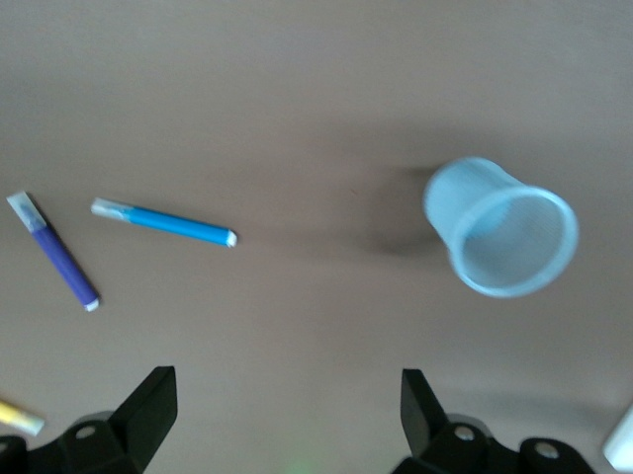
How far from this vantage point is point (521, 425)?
0.513 m

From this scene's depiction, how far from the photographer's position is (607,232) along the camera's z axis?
38.8 centimetres

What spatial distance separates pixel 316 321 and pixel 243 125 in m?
0.222

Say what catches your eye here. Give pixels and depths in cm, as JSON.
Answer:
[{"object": "pale blue cup", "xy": [504, 230], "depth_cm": 35.7}, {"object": "table", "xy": [288, 416], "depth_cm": 49.4}]

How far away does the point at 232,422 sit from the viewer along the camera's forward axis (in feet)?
1.630

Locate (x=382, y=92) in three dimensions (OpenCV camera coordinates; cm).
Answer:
(5.4, -12.4, 32.4)

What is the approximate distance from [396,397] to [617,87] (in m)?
0.401

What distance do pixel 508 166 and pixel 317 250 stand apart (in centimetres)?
19.8

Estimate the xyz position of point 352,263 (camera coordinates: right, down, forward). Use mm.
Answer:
(35, 25, 396)

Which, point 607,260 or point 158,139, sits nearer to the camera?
point 158,139

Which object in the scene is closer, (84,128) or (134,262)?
(84,128)

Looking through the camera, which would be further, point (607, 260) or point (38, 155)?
point (607, 260)

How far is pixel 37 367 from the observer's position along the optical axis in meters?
0.449

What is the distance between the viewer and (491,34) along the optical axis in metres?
0.306

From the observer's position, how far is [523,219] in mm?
336

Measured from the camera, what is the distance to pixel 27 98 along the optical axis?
0.320m

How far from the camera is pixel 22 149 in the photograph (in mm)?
338

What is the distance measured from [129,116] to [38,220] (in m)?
0.141
